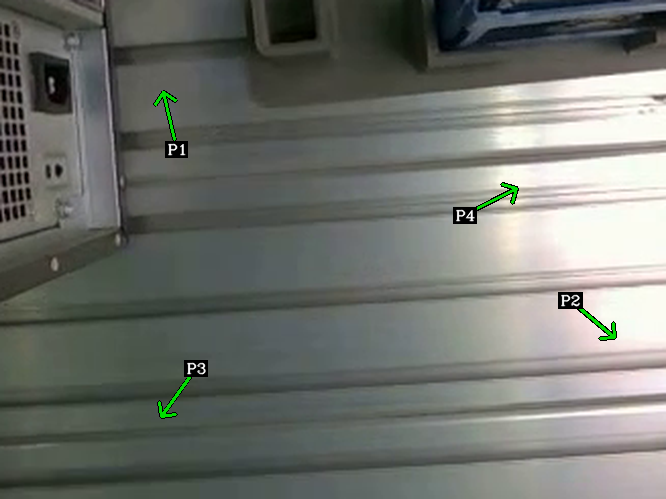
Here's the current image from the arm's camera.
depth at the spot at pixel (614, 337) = 37.9 cm
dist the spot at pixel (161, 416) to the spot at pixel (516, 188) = 20.1 cm
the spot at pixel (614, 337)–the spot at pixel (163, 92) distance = 24.0 cm
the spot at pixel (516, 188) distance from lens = 37.2 cm
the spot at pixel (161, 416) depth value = 39.7 cm
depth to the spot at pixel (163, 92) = 37.5 cm
